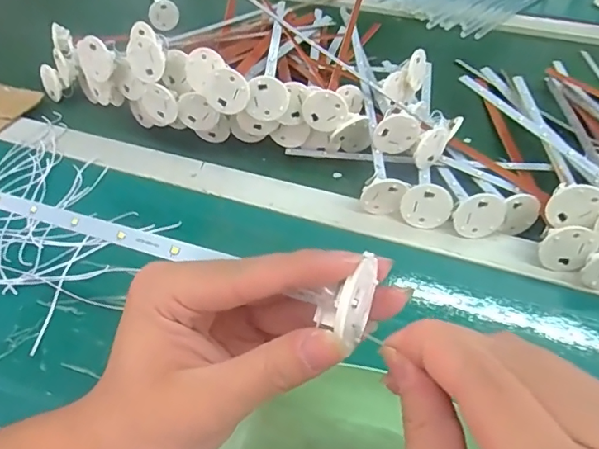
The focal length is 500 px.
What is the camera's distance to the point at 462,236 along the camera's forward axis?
404mm

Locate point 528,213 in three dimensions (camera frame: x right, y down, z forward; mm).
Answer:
(182, -9, 411)

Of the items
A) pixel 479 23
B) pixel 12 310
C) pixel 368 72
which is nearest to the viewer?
pixel 12 310

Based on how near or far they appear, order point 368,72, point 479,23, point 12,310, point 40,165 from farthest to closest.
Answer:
point 479,23 → point 368,72 → point 40,165 → point 12,310

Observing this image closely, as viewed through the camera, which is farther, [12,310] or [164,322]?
[12,310]

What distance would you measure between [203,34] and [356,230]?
0.28 m

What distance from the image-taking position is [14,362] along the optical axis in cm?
31.3

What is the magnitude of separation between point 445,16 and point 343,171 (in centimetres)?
37.1

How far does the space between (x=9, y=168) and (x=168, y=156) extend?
145 millimetres

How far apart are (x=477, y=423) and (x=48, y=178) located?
0.41 m

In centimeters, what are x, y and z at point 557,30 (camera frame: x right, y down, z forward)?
(36.1, -27.3, 72.6)

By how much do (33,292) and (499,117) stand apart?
1.504 ft

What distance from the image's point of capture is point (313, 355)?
6.92 inches

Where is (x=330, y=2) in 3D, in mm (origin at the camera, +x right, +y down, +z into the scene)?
(44, -323, 729)

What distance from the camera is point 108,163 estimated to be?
1.459 feet

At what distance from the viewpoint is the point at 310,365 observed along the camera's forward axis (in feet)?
0.58

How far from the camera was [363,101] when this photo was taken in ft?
1.59

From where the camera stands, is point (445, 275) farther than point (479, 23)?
No

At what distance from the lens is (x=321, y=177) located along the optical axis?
1.525 feet

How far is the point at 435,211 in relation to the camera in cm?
40.3

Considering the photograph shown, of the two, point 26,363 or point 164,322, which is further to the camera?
point 26,363

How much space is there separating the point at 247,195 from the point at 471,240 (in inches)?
7.34

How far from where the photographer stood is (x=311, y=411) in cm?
30.2
